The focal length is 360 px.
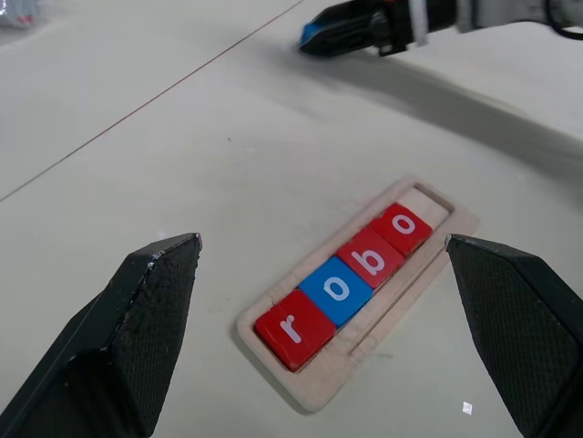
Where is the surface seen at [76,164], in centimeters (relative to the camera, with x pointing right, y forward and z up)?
(-13.7, 22.7, 3.6)

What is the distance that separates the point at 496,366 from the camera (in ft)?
0.258

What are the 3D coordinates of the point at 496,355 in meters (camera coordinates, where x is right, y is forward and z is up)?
(0.045, 0.079, -0.030)

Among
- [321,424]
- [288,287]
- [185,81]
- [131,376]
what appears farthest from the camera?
[185,81]

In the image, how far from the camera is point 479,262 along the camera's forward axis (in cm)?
8.6

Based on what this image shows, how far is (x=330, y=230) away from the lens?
8.81 inches

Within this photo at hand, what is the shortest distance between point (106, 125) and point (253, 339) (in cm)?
18.3

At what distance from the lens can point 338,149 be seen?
267 millimetres

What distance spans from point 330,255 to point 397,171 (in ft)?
0.304

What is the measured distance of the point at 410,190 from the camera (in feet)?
0.818

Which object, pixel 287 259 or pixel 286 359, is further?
pixel 287 259

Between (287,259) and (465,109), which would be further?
(465,109)

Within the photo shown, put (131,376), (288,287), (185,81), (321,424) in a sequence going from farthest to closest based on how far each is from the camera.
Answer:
(185,81)
(288,287)
(321,424)
(131,376)

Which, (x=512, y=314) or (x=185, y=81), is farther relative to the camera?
(x=185, y=81)

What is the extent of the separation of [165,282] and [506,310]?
0.073m

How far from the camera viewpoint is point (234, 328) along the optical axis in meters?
0.180

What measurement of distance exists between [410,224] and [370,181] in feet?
0.145

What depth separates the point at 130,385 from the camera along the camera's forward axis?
0.063 metres

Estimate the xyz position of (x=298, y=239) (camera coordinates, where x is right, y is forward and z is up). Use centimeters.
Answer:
(0.4, 21.7, -1.1)

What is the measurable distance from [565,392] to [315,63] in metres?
0.314

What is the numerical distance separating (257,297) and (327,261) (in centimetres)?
4.4

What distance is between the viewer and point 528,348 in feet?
0.224

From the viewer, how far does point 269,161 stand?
252 millimetres
